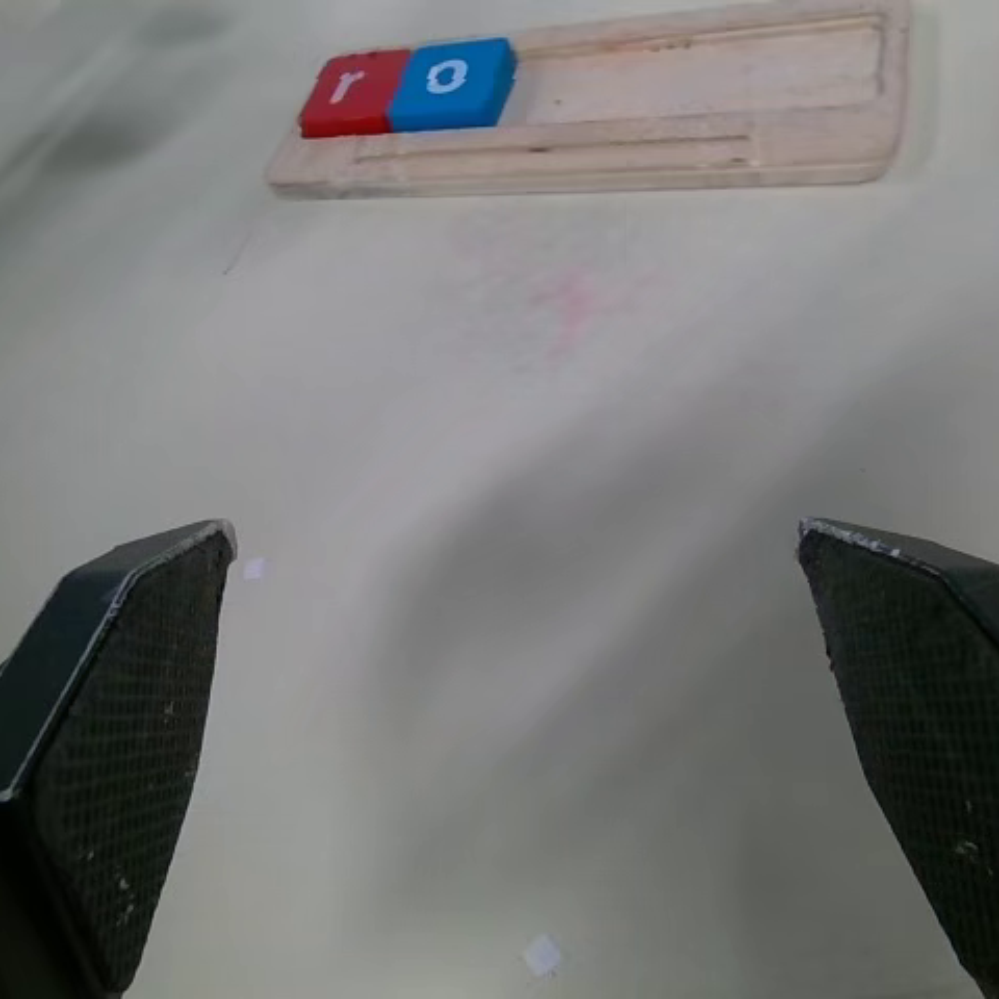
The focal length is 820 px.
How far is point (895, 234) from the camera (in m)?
0.162
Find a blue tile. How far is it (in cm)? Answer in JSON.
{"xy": [452, 84], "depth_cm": 23.1}
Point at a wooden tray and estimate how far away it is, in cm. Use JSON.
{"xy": [754, 94], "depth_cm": 19.7}
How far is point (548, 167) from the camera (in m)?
0.209
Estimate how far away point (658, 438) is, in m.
0.159
